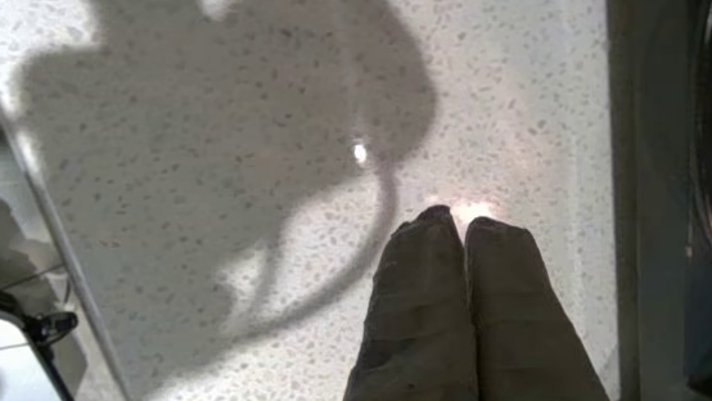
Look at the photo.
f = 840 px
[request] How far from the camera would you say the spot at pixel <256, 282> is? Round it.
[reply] 34 cm.
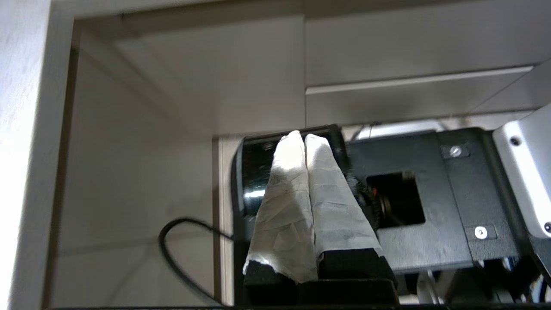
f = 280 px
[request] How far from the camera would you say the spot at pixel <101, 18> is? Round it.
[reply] 44 cm.
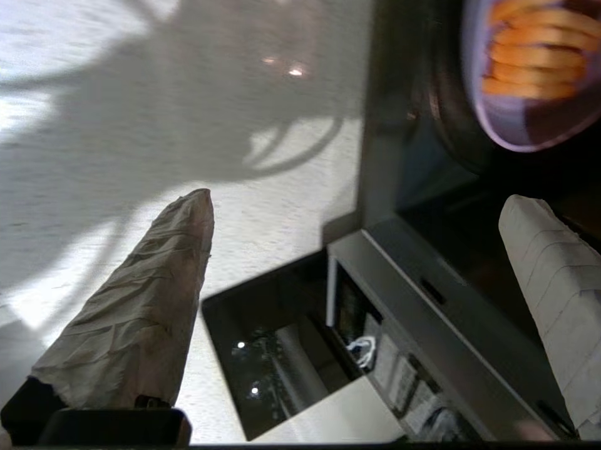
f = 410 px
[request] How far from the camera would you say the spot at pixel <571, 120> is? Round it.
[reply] 25 cm.
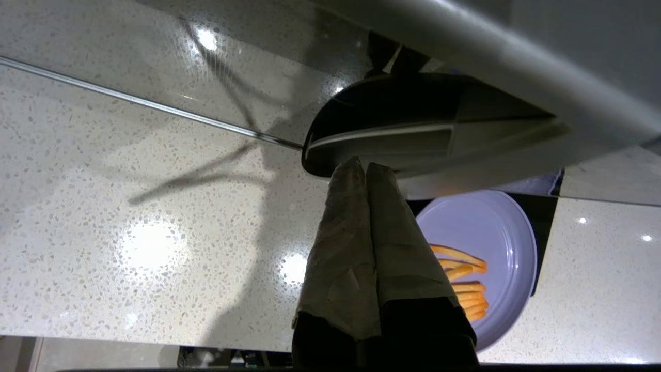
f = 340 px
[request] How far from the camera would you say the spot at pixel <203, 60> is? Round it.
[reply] 30 cm.
